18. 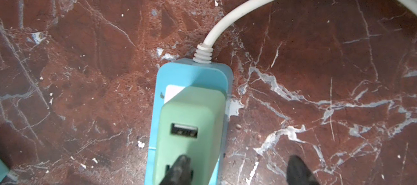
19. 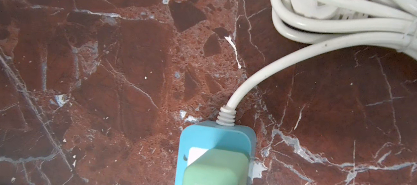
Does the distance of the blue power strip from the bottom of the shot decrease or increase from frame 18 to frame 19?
decrease
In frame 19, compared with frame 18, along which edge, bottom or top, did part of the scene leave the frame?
bottom
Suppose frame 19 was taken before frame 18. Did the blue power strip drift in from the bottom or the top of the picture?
the bottom
